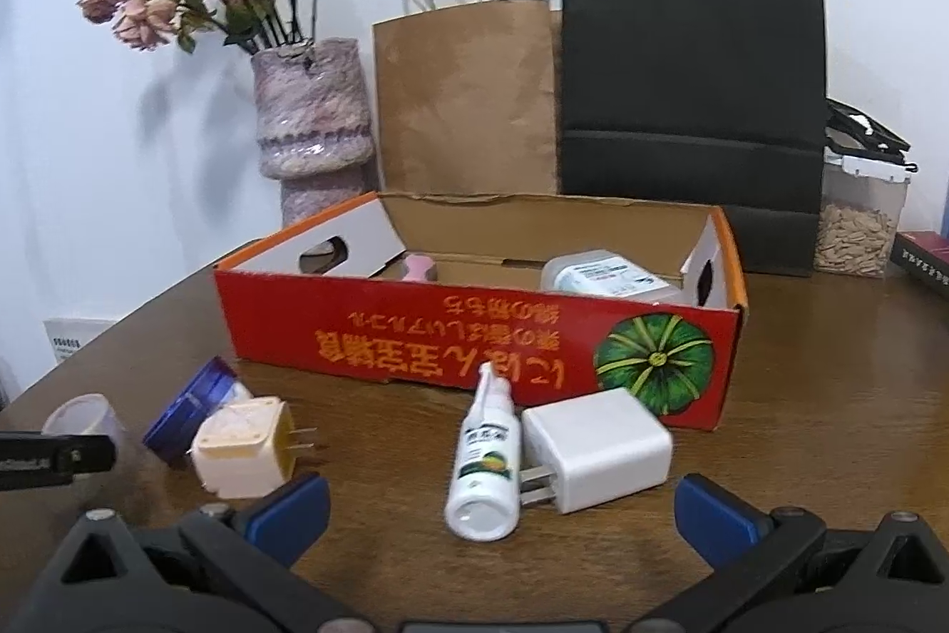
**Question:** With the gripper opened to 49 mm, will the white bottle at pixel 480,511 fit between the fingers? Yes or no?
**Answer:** Yes.

